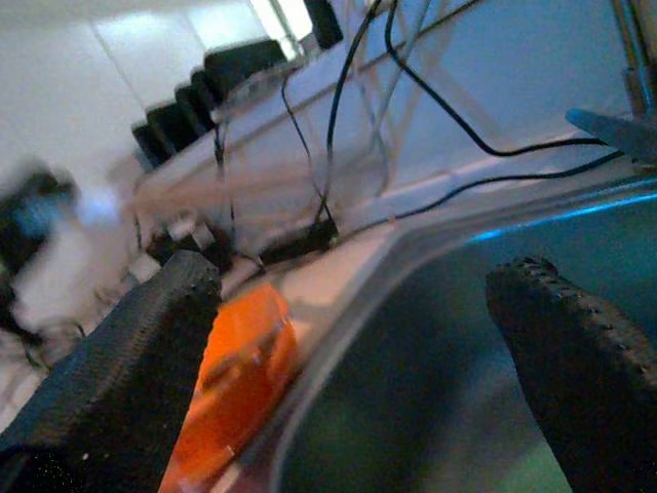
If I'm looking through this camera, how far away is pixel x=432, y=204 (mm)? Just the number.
532
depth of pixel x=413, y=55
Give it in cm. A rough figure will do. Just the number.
44
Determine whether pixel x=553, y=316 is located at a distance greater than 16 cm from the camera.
No.
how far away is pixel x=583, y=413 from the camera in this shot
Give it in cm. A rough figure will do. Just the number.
7
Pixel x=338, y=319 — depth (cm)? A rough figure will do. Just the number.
41
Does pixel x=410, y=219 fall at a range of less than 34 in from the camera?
Yes.
